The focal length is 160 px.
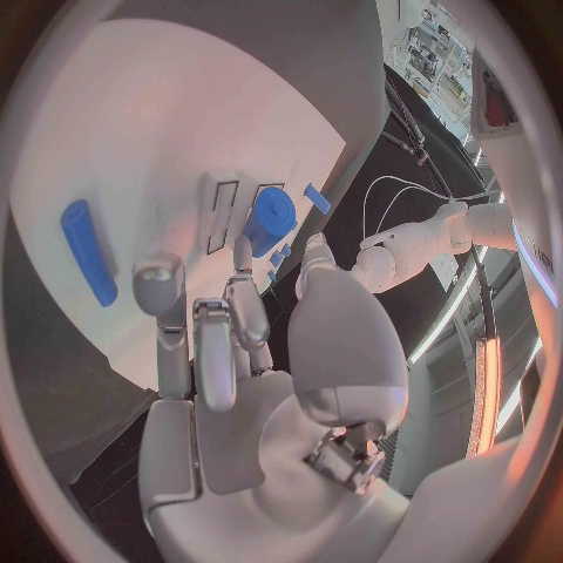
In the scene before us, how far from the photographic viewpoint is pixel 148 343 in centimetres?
14.1

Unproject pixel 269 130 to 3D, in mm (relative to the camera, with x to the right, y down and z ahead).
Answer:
(-5, -94, 103)

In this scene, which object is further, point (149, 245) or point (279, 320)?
point (279, 320)

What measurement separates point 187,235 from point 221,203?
3.4 cm

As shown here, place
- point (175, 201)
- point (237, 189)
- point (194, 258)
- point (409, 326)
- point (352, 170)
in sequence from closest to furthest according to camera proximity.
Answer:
point (175, 201) → point (237, 189) → point (194, 258) → point (352, 170) → point (409, 326)

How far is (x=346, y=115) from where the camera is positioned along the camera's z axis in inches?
6.85

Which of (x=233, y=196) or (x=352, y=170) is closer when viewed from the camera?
(x=233, y=196)

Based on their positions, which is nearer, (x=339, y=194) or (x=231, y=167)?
(x=231, y=167)

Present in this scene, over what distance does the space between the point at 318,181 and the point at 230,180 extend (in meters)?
0.212

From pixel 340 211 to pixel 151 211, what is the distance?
0.759 m

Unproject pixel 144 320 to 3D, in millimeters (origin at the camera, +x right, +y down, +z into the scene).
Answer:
(-122, 29, 118)

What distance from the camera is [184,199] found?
0.088 m

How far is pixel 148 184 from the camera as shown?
0.062 metres

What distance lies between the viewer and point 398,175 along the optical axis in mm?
507

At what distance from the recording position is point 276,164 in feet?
0.459

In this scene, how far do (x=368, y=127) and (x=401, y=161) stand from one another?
36.4 centimetres

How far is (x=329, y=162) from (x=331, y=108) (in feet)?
0.349

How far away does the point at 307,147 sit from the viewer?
159mm

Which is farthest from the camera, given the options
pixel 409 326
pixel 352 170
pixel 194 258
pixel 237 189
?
pixel 409 326

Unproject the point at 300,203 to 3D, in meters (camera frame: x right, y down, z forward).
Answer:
(0.042, -0.103, 0.249)

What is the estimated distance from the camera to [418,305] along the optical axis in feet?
2.717

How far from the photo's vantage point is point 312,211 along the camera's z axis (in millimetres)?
377

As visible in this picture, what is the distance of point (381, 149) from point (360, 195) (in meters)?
0.194
